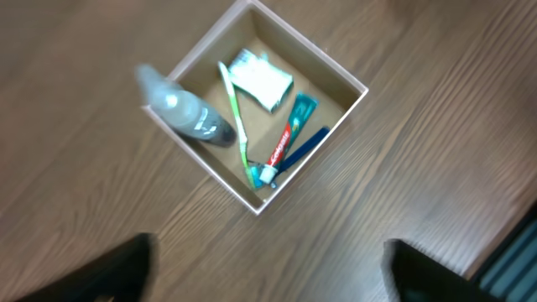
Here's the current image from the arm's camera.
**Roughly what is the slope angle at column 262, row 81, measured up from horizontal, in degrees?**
around 2 degrees

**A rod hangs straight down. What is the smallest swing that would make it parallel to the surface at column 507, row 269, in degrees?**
around 82 degrees

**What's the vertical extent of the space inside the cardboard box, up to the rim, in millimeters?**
around 99 millimetres

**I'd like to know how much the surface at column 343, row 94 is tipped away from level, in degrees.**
around 90 degrees

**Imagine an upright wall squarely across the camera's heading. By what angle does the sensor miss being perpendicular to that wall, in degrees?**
around 7 degrees

